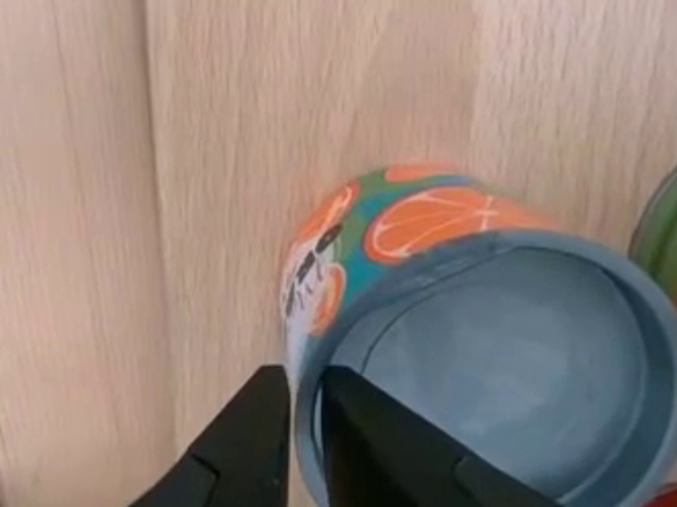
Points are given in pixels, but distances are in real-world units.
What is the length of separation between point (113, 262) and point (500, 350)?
0.404ft

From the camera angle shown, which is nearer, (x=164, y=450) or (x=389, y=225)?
(x=389, y=225)

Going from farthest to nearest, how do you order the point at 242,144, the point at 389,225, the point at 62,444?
the point at 62,444 > the point at 242,144 > the point at 389,225

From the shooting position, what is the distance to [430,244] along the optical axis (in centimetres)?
11.0

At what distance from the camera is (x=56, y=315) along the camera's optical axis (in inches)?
7.96

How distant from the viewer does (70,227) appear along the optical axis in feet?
0.638

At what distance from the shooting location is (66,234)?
0.195 metres

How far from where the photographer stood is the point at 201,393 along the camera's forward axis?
16.4 cm

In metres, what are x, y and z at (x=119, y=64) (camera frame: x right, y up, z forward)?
(-0.061, 0.053, 0.182)

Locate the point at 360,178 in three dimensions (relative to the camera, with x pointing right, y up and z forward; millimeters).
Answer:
(5, 17, 152)

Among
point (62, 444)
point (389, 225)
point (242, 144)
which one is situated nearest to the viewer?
point (389, 225)

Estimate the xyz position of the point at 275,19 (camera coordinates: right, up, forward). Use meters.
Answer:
(-0.014, 0.049, 0.141)

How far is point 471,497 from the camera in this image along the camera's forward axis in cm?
6.4

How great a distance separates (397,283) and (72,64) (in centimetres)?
12.6

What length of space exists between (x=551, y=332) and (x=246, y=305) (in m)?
0.069

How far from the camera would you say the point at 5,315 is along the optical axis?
0.200 metres

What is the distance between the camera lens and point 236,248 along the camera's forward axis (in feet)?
0.507

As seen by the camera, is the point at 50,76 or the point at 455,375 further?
the point at 50,76

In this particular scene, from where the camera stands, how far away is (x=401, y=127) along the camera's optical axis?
0.499 ft

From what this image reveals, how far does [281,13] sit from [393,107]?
1.24 inches

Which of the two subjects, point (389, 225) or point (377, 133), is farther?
point (377, 133)

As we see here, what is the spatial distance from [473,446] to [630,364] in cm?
3.2

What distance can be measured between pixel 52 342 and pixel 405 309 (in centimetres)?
13.4
